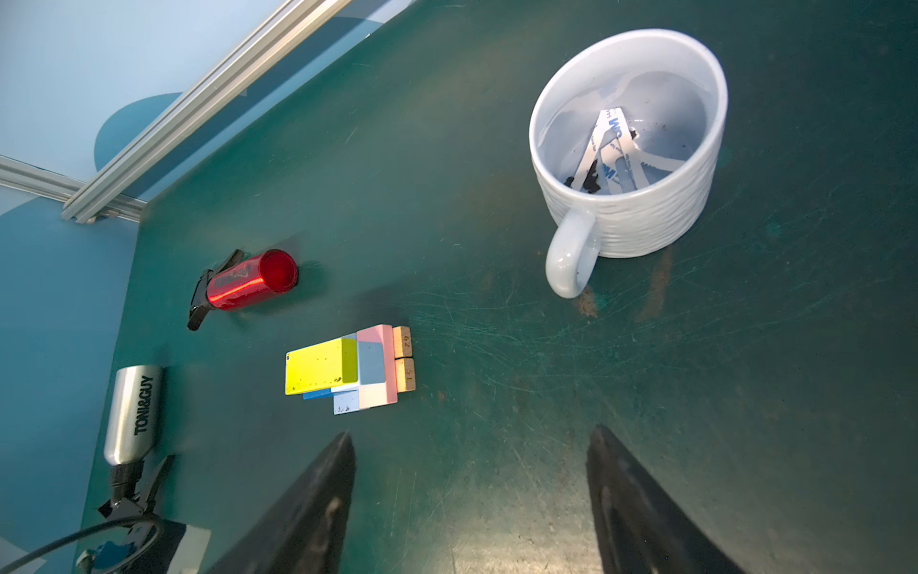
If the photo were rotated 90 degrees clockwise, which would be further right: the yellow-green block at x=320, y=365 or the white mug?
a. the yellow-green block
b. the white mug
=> b.
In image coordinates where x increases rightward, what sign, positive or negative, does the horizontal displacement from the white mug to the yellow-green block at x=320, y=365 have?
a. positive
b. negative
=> b.
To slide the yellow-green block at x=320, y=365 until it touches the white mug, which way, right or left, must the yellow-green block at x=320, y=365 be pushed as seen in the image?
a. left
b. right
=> b.
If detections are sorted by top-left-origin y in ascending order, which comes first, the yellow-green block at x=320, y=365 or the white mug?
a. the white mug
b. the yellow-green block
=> a.
